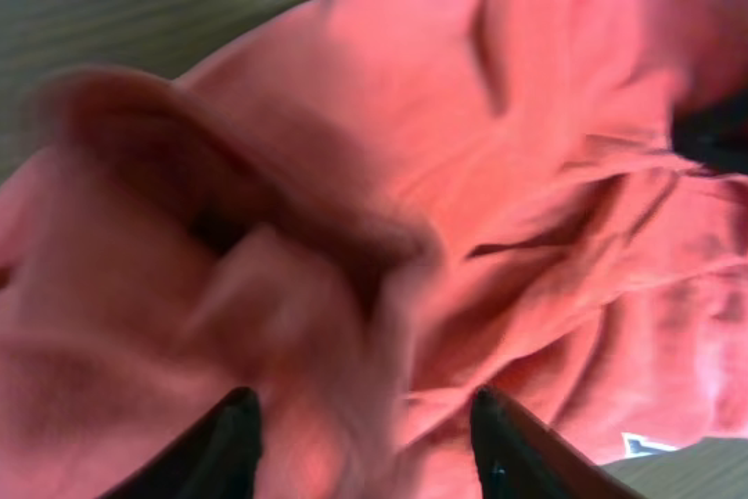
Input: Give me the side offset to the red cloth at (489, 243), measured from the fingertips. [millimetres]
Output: 54 millimetres to the right
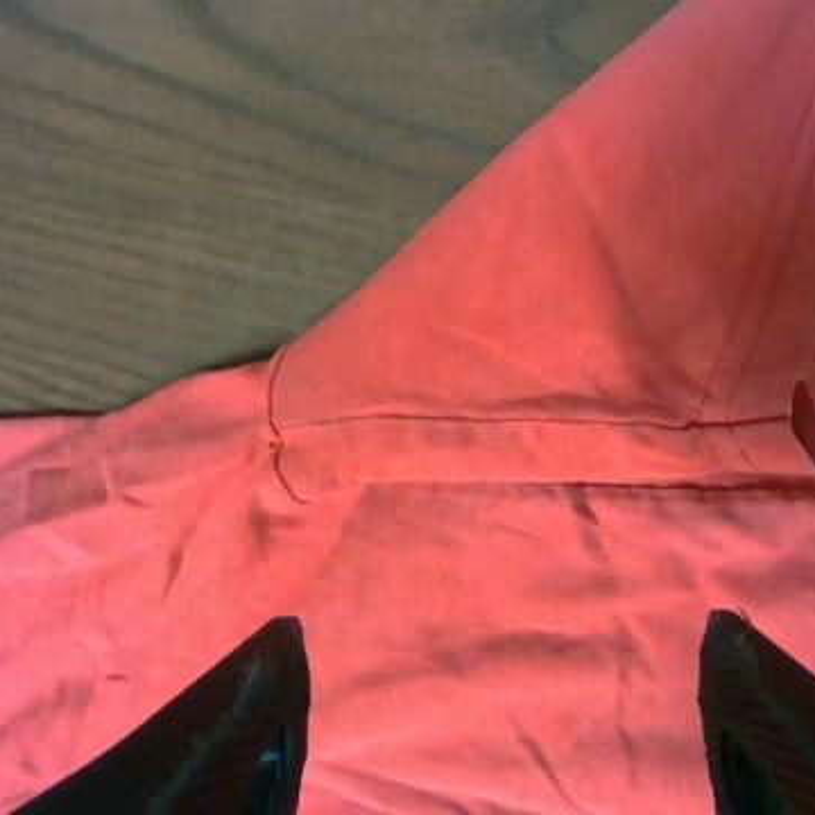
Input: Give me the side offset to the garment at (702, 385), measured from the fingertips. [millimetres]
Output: 47 millimetres to the right
